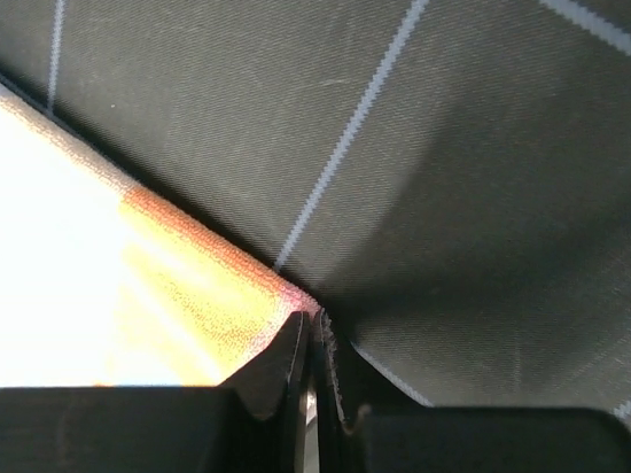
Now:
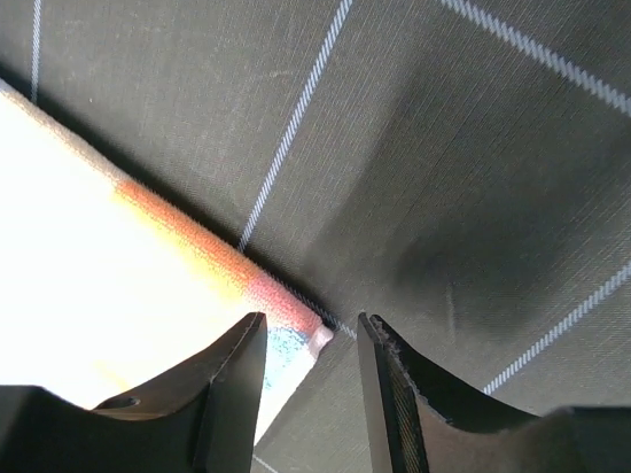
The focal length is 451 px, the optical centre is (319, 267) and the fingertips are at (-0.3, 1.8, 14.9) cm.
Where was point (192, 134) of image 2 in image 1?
[224, 148]
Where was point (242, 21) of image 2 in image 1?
[292, 21]
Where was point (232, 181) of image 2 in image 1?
[268, 202]
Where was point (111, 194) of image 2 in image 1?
[118, 204]
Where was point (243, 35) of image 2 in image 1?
[293, 36]
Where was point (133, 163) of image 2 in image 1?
[153, 177]
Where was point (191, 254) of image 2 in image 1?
[210, 266]
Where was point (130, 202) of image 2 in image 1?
[140, 212]
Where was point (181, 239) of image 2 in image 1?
[199, 252]
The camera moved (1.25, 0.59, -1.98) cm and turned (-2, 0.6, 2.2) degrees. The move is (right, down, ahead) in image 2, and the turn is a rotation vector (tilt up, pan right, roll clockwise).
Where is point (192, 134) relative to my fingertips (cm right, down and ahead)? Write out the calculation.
Match in image 1: (224, 148)
Lens distortion: small
Corrected for the turn = (224, 148) rotated by (2, -0.6, -2.2) degrees = (213, 135)
Shift in x = 213 - 192 = 21 px
Pixels from centre = 213 - 319 = -106 px
Depth = (focal length * move right - pixels from centre * move ahead) / shift = (451 * 1.25 - (-106) * (-1.98)) / 21 = (563.75 - 209.88) / 21 = 353.87 / 21 = 16.9 cm
Right of the camera = (x - centre x) * depth / focal length = (192 - 319) * 16.9 / 451 = -4.8 cm
Down from the camera = (y - centre y) * depth / focal length = (134 - 267) * 16.9 / 451 = -5.0 cm
Offset = (right, down, depth) - fingertips = (-4.8, -5.0, 16.9) - (-0.3, 1.8, 14.9) = (-4.5, -6.8, 2.0) cm
Between the fingers? no
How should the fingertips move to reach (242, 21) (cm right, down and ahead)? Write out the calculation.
Match in image 1: (292, 21)
Lens distortion: small
Corrected for the turn = (292, 21) rotated by (2, -0.6, -2.2) degrees = (277, 1)
Shift in x = 277 - 242 = 35 px
Pixels from centre = 277 - 319 = -42 px
Depth = (focal length * move right - pixels from centre * move ahead) / shift = (451 * 1.25 - (-42) * (-1.98)) / 35 = (563.75 - 83.16) / 35 = 480.59 / 35 = 13.7 cm
Right of the camera = (x - centre x) * depth / focal length = (242 - 319) * 13.7 / 451 = -2.3 cm
Down from the camera = (y - centre y) * depth / focal length = (21 - 267) * 13.7 / 451 = -7.5 cm
Offset = (right, down, depth) - fingertips = (-2.3, -7.5, 13.7) - (-0.3, 1.8, 14.9) = (-2.0, -9.3, -1.2) cm
Between the fingers? no
